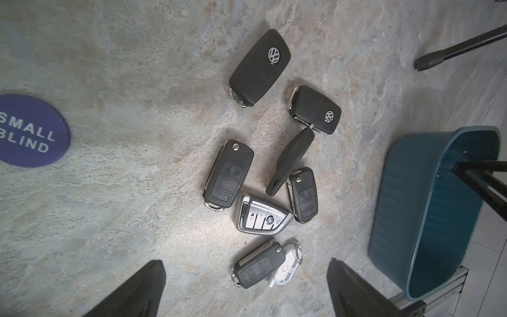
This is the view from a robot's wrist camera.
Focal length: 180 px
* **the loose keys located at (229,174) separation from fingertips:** 3 in
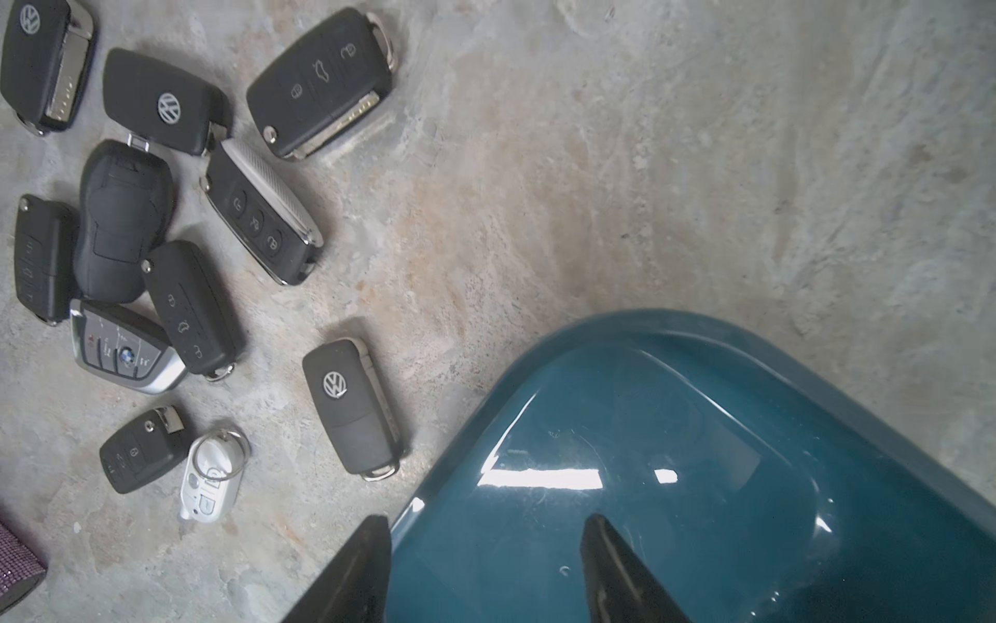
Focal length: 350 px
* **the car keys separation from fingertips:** 9 in
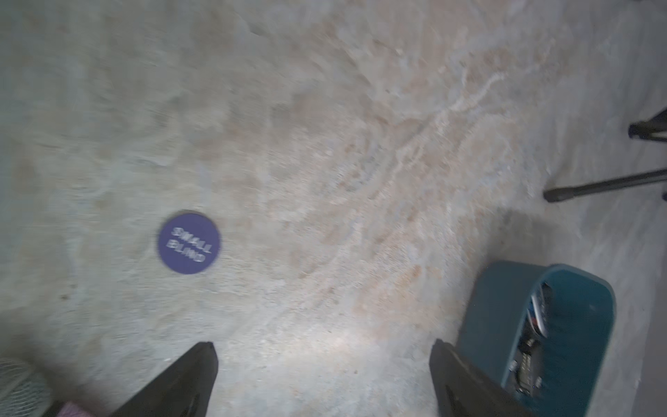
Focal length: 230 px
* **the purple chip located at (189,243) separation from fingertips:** 6 in
